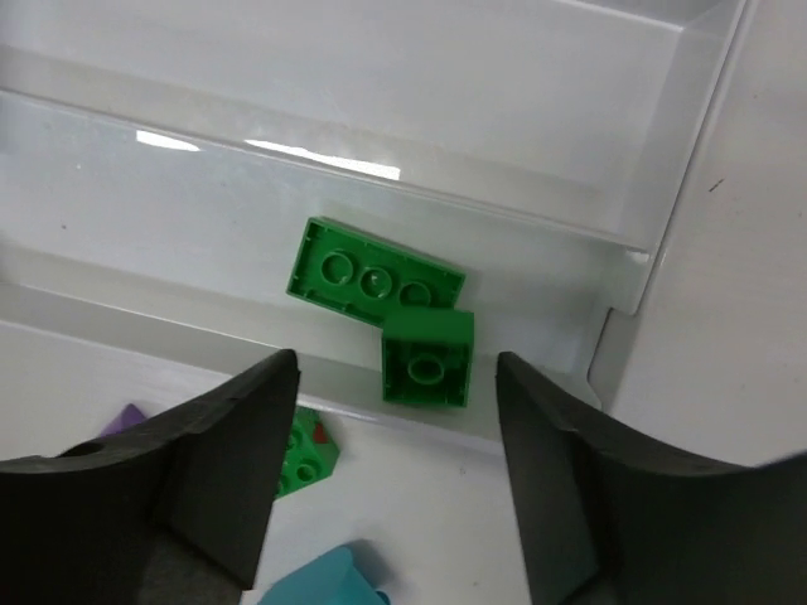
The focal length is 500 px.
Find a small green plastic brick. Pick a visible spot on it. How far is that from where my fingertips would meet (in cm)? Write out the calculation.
Where the fingertips would meet: pixel (395, 362), depth ≈ 14.9 cm
Small green plastic brick: pixel (348, 271), depth ≈ 19.4 cm
Forward = object depth − fingertip depth = 19.4 − 14.9 = 4.5 cm
Right of the fingertips ≈ -2.0 cm
Down from the fingertips ≈ -3.0 cm
Distance = √(forward² + right² + down²) = √(4.5² + (-2.0)² + (-3.0)²) = 5.8 cm
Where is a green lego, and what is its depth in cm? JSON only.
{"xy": [312, 453], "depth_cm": 20.8}
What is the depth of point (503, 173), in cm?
19.1
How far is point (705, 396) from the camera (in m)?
0.211
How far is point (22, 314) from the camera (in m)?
0.189
